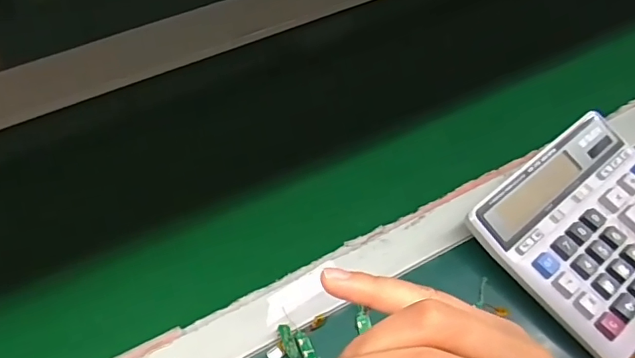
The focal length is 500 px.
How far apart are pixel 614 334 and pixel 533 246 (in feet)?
0.275

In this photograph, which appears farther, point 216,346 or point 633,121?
point 633,121

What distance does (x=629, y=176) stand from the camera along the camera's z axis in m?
0.461

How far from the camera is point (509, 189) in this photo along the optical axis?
0.440 meters

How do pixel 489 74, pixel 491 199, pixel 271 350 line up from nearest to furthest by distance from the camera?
pixel 271 350, pixel 491 199, pixel 489 74

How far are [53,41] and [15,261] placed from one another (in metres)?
0.456

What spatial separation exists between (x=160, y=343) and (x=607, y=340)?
0.344 m

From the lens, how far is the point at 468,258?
449 mm

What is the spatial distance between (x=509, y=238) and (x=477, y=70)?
29.11 inches

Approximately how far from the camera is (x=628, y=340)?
1.267ft

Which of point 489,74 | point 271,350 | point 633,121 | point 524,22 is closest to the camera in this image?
point 271,350

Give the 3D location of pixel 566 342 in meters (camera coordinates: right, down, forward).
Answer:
(0.199, 0.131, 0.410)

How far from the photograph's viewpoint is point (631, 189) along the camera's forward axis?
455 mm

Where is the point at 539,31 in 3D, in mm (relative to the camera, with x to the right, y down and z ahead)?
(398, -266, 915)

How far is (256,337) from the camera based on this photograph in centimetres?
39.7

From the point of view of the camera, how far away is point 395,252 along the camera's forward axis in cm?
44.0

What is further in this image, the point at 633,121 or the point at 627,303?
the point at 633,121

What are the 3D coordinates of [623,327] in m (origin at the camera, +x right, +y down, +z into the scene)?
(0.232, 0.113, 0.390)

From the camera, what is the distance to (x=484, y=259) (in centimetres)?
43.8

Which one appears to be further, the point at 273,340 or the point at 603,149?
the point at 603,149

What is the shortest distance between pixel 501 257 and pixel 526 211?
4.6 centimetres

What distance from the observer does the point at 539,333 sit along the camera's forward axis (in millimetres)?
428

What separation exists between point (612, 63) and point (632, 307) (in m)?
0.473
